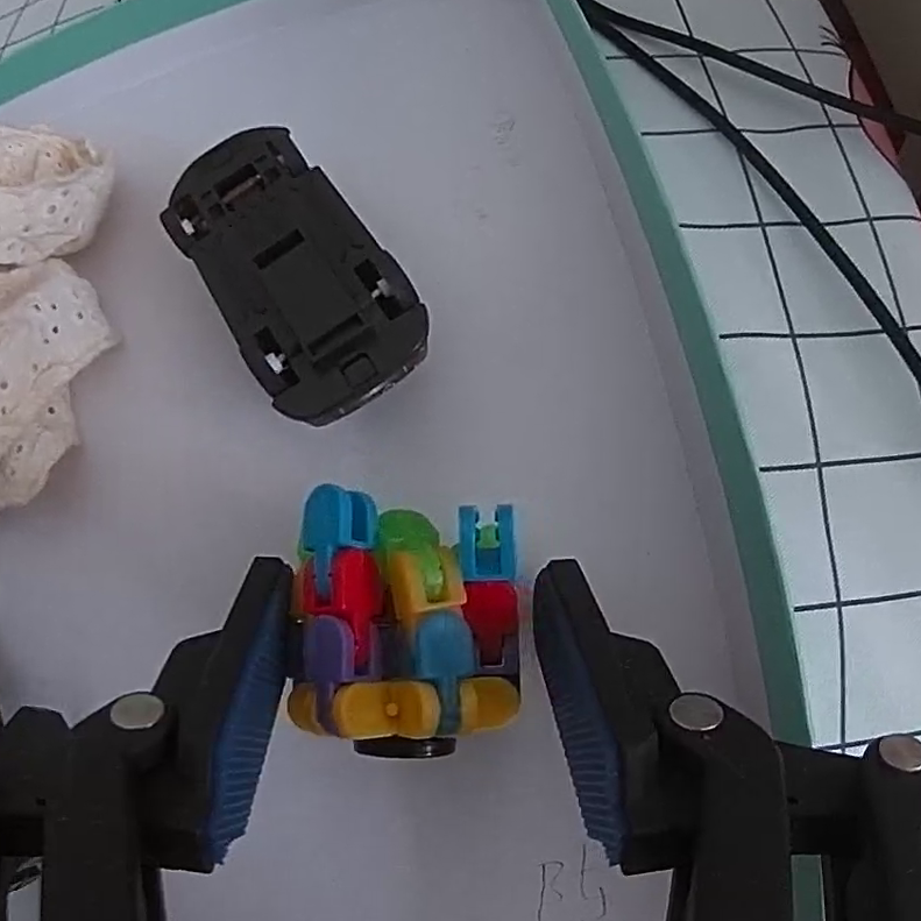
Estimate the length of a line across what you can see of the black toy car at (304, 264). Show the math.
Physical span ≈ 3.4 cm
Opposite edges: (224, 317), (364, 225)
Span in the image = sqrt((364 - 224)^2 + (317 - 225)^2) = 168 px
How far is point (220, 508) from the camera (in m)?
0.151
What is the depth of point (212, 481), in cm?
15.4
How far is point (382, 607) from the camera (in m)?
0.106
